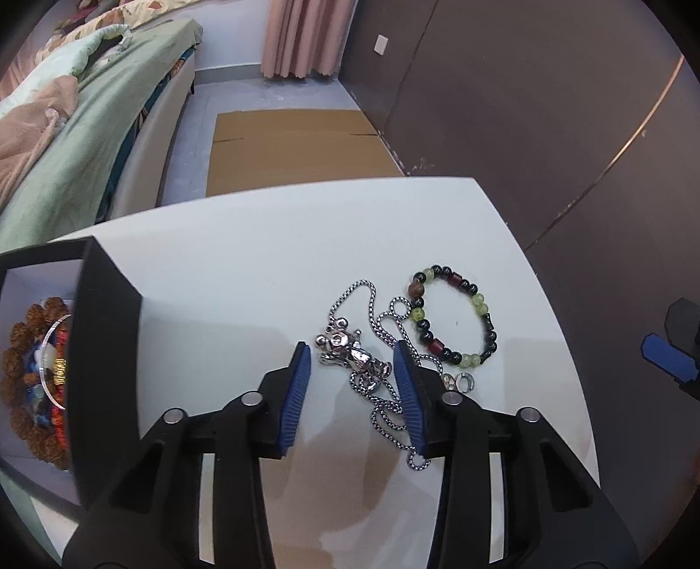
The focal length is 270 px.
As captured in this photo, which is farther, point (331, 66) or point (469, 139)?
point (331, 66)

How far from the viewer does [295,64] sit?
1.077 meters

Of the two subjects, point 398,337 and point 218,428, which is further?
point 398,337

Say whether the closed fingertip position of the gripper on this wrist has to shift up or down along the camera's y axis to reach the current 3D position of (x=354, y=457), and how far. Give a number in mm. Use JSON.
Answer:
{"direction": "down", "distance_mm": 53}

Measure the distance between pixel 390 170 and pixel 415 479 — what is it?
0.981 m

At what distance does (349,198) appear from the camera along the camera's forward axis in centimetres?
18.9

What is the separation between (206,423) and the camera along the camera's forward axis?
68 mm

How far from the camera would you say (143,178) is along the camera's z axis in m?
0.439

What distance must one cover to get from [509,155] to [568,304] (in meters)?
0.372

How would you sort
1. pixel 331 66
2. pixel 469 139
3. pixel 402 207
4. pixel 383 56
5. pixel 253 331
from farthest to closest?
pixel 331 66 > pixel 383 56 > pixel 469 139 > pixel 402 207 > pixel 253 331

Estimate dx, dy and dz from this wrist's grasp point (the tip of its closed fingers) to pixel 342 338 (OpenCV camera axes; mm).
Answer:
(-3, -6, 0)

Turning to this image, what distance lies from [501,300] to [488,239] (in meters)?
0.056

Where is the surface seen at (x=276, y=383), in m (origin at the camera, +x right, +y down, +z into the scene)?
(-0.026, 0.036, 0.086)

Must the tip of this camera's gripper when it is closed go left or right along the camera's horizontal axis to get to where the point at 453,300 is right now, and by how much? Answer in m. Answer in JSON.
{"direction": "right", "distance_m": 0.068}

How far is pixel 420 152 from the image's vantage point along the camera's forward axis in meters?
0.830

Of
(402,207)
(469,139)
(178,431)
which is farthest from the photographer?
(469,139)

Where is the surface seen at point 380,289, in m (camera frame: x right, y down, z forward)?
(0.018, 0.005, 0.160)

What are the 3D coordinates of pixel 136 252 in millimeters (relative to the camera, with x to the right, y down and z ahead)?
(-137, -18, 131)

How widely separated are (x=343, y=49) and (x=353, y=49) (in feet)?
0.366

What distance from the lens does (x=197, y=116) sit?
2.940 ft

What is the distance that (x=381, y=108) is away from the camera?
0.979 meters

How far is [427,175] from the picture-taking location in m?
0.825

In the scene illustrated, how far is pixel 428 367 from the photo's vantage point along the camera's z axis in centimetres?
14.4

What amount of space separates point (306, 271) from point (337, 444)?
0.318 ft

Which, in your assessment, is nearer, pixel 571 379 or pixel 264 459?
pixel 264 459

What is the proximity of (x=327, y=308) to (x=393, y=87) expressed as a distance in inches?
42.72

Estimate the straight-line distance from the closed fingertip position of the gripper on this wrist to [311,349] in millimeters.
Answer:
20
